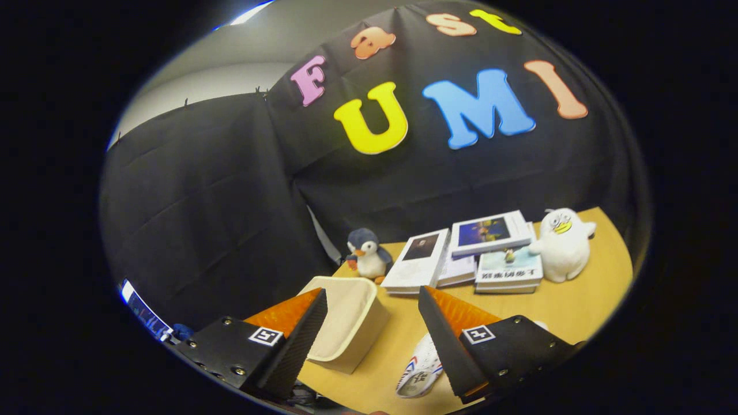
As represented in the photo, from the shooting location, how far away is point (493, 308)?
34.4cm

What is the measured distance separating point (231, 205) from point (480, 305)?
120.4 cm

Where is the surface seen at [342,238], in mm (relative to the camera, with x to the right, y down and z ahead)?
(-213, 176, 1209)

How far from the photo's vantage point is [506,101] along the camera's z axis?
0.422 metres

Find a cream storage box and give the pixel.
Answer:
[346,320]

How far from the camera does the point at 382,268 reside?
0.651 meters

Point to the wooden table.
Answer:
(576,300)

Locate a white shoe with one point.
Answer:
[419,371]

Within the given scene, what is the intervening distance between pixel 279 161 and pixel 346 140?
569 millimetres

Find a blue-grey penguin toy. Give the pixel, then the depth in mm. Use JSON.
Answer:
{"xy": [366, 253], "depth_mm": 618}

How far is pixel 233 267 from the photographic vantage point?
77.1 cm

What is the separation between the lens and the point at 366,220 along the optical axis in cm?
101.7

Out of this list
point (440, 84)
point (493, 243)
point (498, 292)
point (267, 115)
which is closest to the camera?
point (498, 292)

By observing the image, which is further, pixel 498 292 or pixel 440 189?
pixel 440 189

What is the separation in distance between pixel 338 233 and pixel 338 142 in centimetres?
64.8

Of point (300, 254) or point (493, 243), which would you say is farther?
point (300, 254)

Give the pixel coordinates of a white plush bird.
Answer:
(562, 244)

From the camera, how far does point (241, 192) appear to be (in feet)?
2.933

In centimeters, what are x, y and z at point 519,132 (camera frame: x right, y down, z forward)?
(51.0, -33.2, 46.0)

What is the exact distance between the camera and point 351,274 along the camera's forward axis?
2.600 ft

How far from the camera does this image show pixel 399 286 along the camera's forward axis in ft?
1.615

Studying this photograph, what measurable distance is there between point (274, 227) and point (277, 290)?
1.438ft
